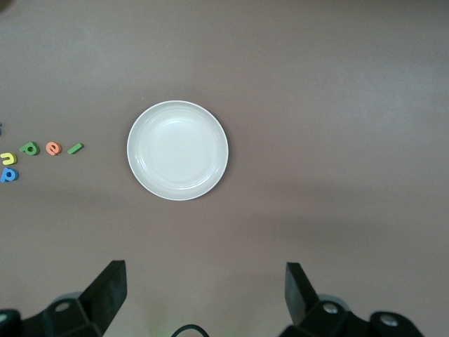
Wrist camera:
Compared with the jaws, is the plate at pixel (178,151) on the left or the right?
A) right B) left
B
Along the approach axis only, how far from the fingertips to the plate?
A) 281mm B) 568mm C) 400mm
C
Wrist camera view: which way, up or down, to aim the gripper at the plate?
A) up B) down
A
